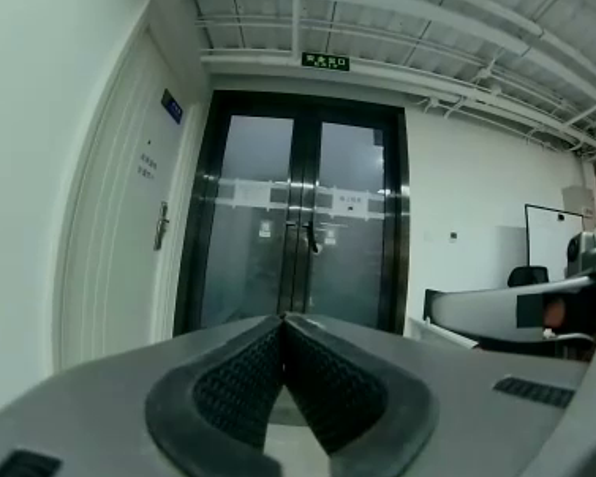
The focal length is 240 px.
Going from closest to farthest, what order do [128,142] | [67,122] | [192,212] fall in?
[67,122]
[128,142]
[192,212]

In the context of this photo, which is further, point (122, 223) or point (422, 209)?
point (422, 209)

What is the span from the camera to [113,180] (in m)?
0.94

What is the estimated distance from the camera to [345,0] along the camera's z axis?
0.99 metres

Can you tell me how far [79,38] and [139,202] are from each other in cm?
90.2

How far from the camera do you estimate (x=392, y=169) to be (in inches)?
80.29

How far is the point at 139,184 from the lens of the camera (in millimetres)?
1169

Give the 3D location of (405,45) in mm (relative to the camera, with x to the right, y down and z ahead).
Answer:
(888, -1484, 1440)

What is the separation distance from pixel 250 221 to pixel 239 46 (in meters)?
1.51

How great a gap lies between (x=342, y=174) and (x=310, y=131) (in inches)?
19.09

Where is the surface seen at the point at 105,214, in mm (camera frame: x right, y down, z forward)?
(-910, -89, 928)

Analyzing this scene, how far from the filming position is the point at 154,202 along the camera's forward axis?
135.1 centimetres

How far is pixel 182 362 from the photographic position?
65 mm

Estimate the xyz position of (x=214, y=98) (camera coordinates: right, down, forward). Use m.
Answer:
(-0.778, -1.299, 1.906)

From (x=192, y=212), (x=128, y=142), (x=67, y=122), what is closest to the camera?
(x=67, y=122)

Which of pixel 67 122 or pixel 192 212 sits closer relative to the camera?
pixel 67 122

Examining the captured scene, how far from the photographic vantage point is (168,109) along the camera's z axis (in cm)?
127.7

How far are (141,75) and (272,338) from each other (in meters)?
1.46

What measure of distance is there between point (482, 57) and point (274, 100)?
1.89 metres

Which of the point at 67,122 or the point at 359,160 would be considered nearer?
the point at 67,122

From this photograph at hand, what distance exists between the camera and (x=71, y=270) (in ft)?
2.49

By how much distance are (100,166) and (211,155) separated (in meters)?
1.21

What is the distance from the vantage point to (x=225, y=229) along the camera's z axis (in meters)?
1.96
